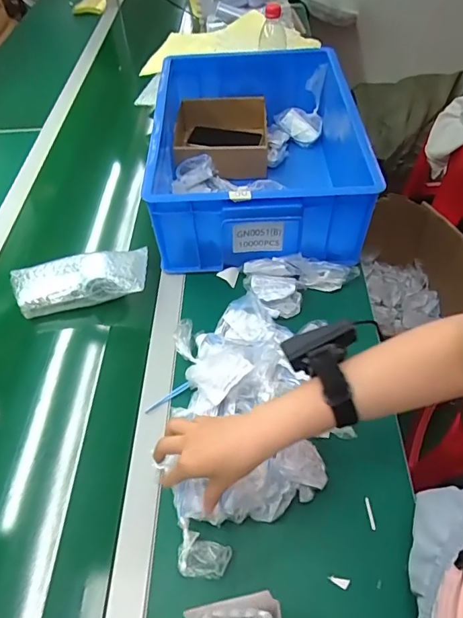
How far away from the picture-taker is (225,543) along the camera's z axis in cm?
48.8

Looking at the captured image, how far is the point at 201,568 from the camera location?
446 mm

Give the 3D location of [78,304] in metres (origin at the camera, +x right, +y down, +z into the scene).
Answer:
(-0.244, -0.007, 0.703)

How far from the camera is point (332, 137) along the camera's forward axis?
35.66 inches

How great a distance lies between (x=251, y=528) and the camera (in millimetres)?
499

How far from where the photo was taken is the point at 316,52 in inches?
33.95

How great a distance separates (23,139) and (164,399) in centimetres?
82.0

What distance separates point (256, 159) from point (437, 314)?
2.965ft

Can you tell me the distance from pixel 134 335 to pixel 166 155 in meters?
0.337

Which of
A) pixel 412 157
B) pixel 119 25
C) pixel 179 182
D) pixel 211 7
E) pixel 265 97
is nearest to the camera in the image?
pixel 179 182

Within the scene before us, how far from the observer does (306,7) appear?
1.398 m

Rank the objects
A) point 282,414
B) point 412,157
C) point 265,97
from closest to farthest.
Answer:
point 282,414 → point 265,97 → point 412,157

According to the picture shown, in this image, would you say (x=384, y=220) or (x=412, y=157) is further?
(x=412, y=157)

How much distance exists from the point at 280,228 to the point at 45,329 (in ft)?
1.364

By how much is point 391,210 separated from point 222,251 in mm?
794

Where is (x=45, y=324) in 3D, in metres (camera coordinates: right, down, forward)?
(-0.303, 0.025, 0.718)

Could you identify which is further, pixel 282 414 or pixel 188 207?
pixel 188 207

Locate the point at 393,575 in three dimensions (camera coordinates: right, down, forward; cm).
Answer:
(17.0, 28.0, 47.3)

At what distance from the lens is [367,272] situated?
59.75 inches

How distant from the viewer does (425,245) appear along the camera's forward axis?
4.553 ft

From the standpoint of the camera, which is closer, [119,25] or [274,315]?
[274,315]

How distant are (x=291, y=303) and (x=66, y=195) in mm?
1081

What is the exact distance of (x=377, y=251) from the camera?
150.2 cm
